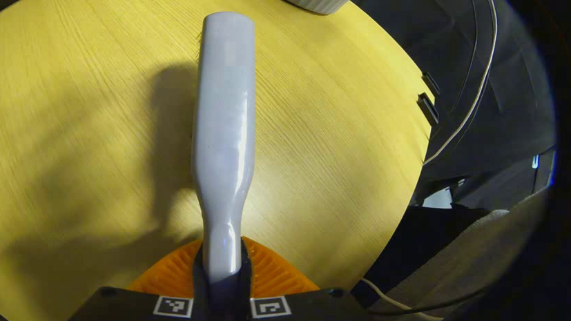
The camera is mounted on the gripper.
What's nearer the camera in this picture, the spot at pixel (244, 94) or the spot at pixel (159, 24)? the spot at pixel (244, 94)
checking depth order, the spot at pixel (84, 241) or the spot at pixel (104, 91) nearer the camera? the spot at pixel (84, 241)
Estimate how far the spot at pixel (104, 91) lies from the spot at pixel (74, 83) in the physical scene. (Unit: millimeters) about 34mm
Quick one: depth of the spot at pixel (74, 83) (millimeters)? about 108mm
So how far away from us is the spot at pixel (174, 203) in this picture (millimeters)? about 139mm
